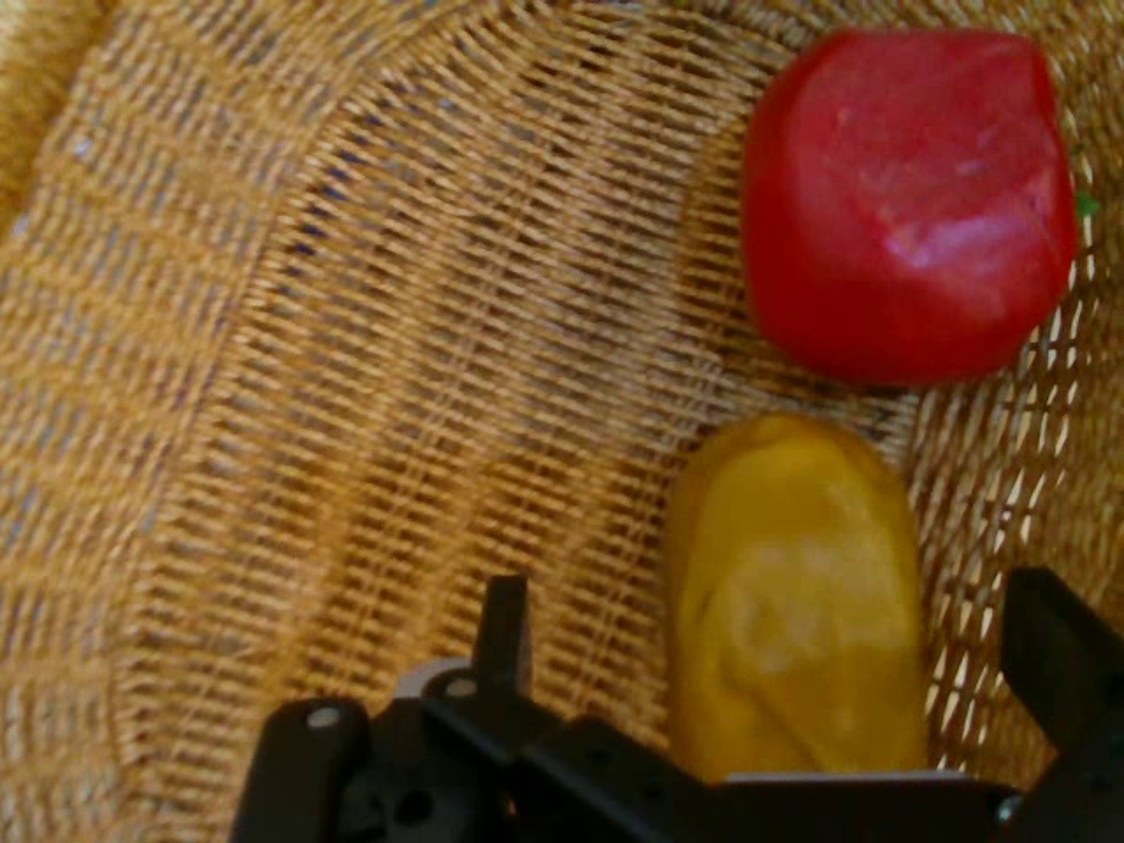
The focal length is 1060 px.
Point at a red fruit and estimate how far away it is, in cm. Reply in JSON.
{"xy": [907, 202], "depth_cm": 20.9}
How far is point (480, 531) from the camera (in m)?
0.27
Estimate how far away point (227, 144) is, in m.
0.27
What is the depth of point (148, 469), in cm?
27.1
